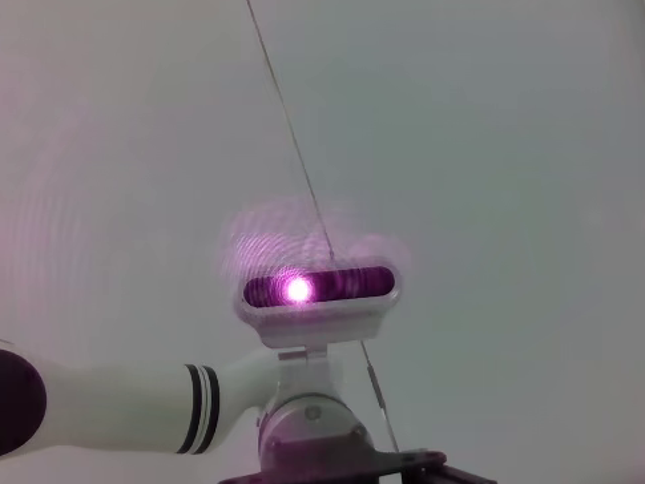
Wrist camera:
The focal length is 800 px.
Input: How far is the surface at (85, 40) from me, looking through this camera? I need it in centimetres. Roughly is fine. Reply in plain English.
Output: The camera sees the surface at (85, 40) at a depth of 79 centimetres.
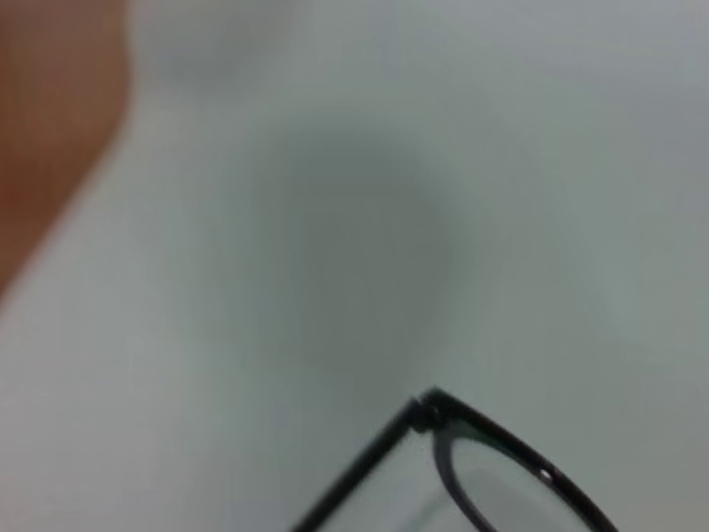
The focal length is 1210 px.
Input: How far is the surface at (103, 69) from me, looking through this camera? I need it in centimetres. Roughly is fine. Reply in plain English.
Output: The camera sees the surface at (103, 69) at a depth of 34 centimetres.
